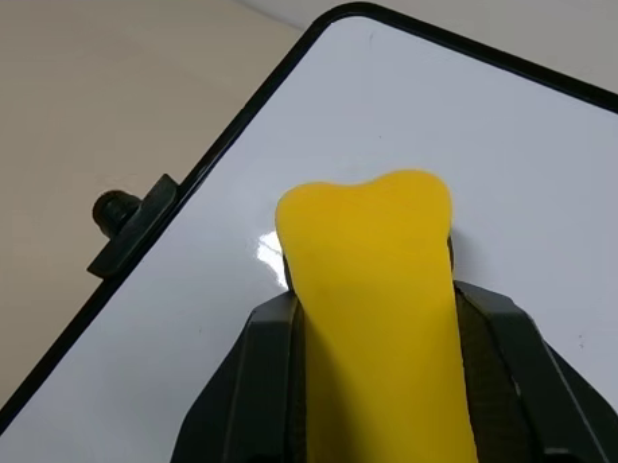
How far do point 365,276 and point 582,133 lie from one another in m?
0.06

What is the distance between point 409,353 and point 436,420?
1.2 cm

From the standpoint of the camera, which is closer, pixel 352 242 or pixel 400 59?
pixel 352 242

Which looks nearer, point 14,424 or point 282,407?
point 282,407

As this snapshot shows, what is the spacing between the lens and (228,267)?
12.6 centimetres

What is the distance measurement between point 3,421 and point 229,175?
7.6 cm

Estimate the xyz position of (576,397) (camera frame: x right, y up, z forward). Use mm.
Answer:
(34, -21, 65)

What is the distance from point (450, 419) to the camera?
0.282 feet

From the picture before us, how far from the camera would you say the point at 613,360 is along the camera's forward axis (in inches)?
3.92

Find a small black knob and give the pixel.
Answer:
(117, 213)

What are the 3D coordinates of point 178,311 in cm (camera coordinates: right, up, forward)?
(-3.0, -1.8, 12.2)

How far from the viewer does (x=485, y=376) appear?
0.08 meters

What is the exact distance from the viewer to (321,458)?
8.8 cm

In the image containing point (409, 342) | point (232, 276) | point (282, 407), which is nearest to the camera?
point (282, 407)

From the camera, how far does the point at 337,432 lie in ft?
0.29

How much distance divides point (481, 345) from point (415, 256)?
0.02 meters

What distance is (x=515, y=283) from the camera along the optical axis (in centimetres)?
11.0

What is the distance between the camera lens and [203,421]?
0.07 m

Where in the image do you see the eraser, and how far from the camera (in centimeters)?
(379,339), 9.2 centimeters
